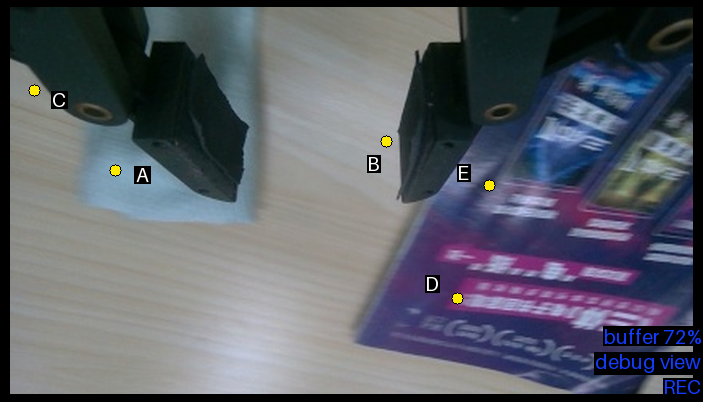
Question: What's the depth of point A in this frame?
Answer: about 0.154 m

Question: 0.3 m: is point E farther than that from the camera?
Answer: nope

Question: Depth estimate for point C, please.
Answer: about 0.139 m

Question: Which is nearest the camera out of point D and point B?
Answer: point B

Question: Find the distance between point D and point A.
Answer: about 0.179 m

